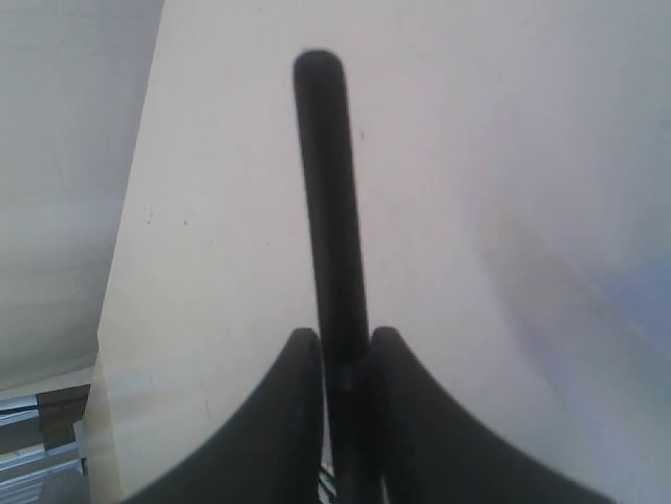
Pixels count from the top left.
Q: distance from the brush handle located at 330,189 to the point at 613,411? Measure in inches. Leave out the unit.
A: 3.0
Q: distance from the point at 41,348 to the point at 367,121? Measure in inches. Leave out the unit.
A: 55.9
Q: distance from the point at 426,103 to the point at 409,226? Measure in inches. Leave out the unit.
A: 1.5
Q: distance from the point at 263,228 to the point at 342,99? Measure in inches. Leave out the unit.
A: 7.1
Q: nearer the camera? the point at 409,226 or the brush handle located at 330,189
A: brush handle located at 330,189
Q: the camera and the point at 367,121 less than 3in apart? Answer yes or no.
A: No.
Q: Which object has the greater depth, the point at 426,103 or the point at 263,228?
A: point at 263,228
Q: What depth would a depth sensor at the camera report for the point at 342,99? Measure in inches. Leave out the unit.
A: 3.3
